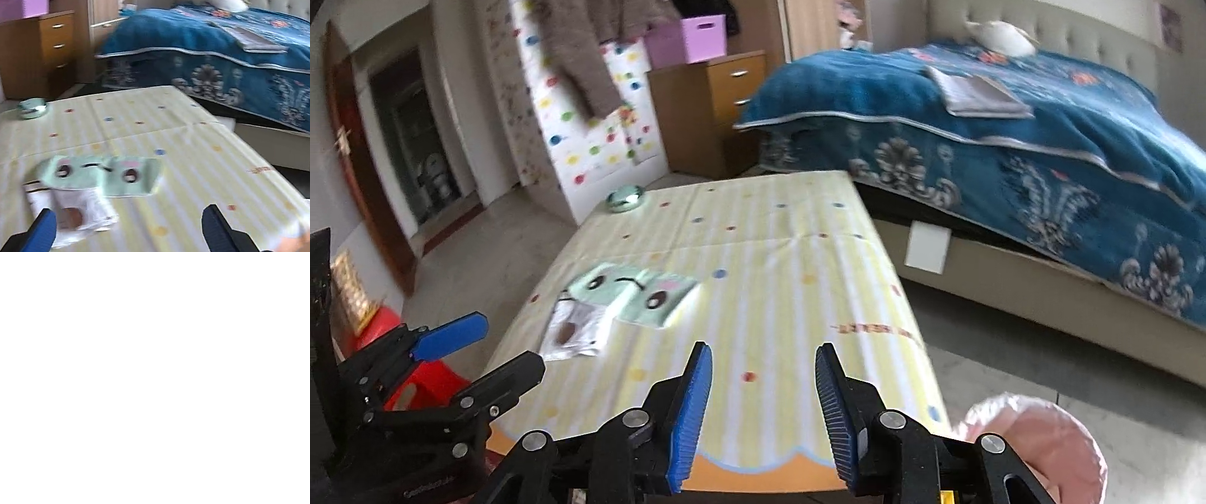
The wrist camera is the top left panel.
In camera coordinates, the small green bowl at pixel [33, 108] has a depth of 0.400 metres.
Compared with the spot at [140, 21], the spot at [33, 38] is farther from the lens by 0.555 metres.
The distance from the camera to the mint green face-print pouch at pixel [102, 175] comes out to 0.281 metres.
